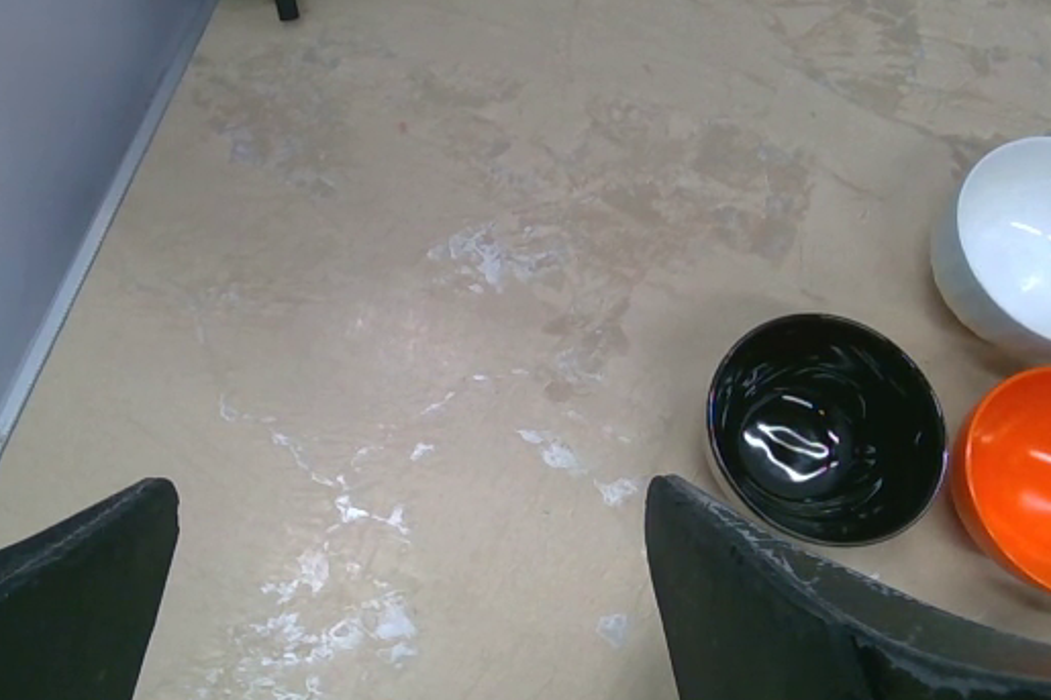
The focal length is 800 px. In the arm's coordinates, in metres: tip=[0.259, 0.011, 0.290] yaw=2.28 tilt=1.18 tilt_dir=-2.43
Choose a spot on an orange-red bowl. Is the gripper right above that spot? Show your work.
Orange-red bowl: pixel (1025, 447)
Going straight down, the gripper lands at: (433, 594)
Gap right in the picture ≈ 0.300 m
Gap up in the picture ≈ 0.067 m
Picture right, in the arm's axes = (cos(yaw), sin(yaw)) = (cos(2.28), sin(2.28)) = (-0.651, 0.759)
Picture up, in the arm's axes = (-sin(yaw), cos(yaw)) = (-0.759, -0.651)
Move = gap right * picture right + gap up * picture up = 0.300 * (-0.651, 0.759) + 0.067 * (-0.759, -0.651) = (-0.246, 0.184) m
New position = tip + move = (0.259, 0.011) + (-0.246, 0.184) = (0.013, 0.195) m
Distance to move = sqrt((-0.246)^2 + 0.184^2) = 0.307 m
Lined up (within 0.02 m)? 0.307 >= 0.02, so no
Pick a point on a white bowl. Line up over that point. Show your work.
White bowl: pixel (1017, 233)
Going straight down, the gripper lands at: (433, 594)
Gap right in the picture ≈ 0.321 m
Gap up in the picture ≈ 0.186 m
Picture right, in the arm's axes = (cos(yaw), sin(yaw)) = (cos(2.28), sin(2.28)) = (-0.651, 0.759)
Picture up, in the arm's axes = (-sin(yaw), cos(yaw)) = (-0.759, -0.651)
Move = gap right * picture right + gap up * picture up = 0.321 * (-0.651, 0.759) + 0.186 * (-0.759, -0.651) = (-0.350, 0.123) m
New position = tip + move = (0.259, 0.011) + (-0.350, 0.123) = (-0.091, 0.134) m
Distance to move = sqrt((-0.350)^2 + 0.123^2) = 0.371 m
Lined up already (within 0.02 m)? 0.371 >= 0.02, so no
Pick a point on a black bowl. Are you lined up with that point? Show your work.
Black bowl: pixel (825, 427)
Going straight down, the gripper lands at: (433, 594)
Gap right in the picture ≈ 0.201 m
Gap up in the picture ≈ 0.079 m
Picture right, in the arm's axes = (cos(yaw), sin(yaw)) = (cos(2.28), sin(2.28)) = (-0.651, 0.759)
Picture up, in the arm's axes = (-sin(yaw), cos(yaw)) = (-0.759, -0.651)
Move = gap right * picture right + gap up * picture up = 0.201 * (-0.651, 0.759) + 0.079 * (-0.759, -0.651) = (-0.191, 0.101) m
New position = tip + move = (0.259, 0.011) + (-0.191, 0.101) = (0.068, 0.112) m
Distance to move = sqrt((-0.191)^2 + 0.101^2) = 0.216 m
Lined up (within 0.02 m)? 0.216 >= 0.02, so no
